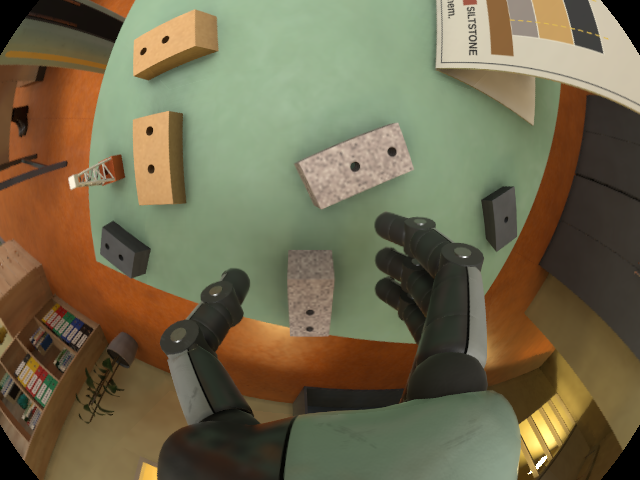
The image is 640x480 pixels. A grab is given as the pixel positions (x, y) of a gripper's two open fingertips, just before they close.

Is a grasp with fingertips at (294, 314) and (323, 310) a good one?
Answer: No

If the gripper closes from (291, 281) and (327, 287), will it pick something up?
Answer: No

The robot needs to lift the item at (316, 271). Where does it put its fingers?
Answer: [[280, 291], [338, 291]]

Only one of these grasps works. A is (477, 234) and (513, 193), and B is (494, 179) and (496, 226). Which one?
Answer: A

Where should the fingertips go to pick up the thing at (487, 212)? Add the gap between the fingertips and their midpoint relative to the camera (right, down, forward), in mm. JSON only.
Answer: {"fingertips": [[480, 232], [509, 183]], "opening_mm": 83, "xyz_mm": [238, -44, 233]}

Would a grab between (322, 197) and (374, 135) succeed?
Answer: No

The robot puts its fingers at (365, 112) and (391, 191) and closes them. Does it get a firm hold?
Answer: Yes

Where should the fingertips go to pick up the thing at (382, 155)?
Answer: [[338, 130], [365, 196]]

